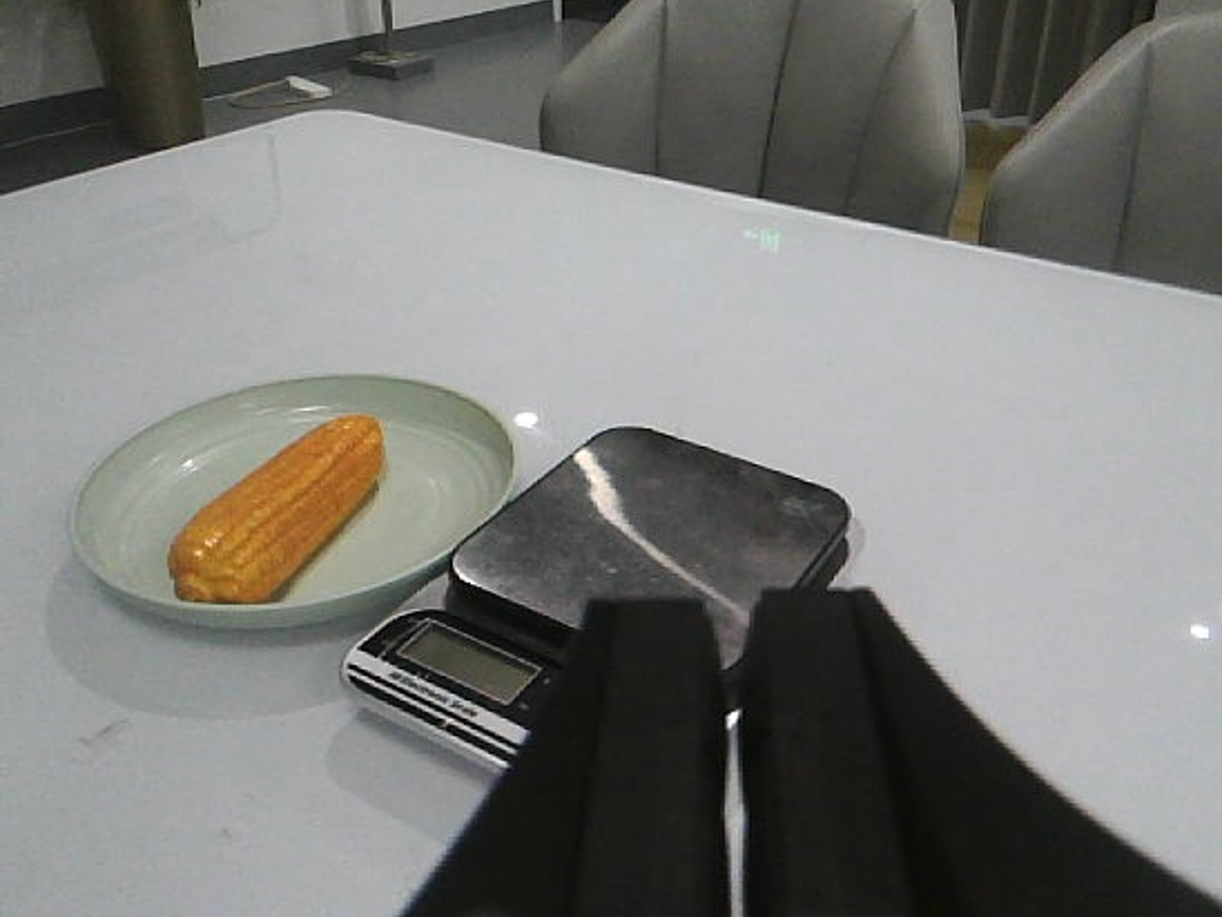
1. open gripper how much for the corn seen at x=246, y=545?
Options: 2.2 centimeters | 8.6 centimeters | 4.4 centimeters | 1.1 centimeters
4.4 centimeters
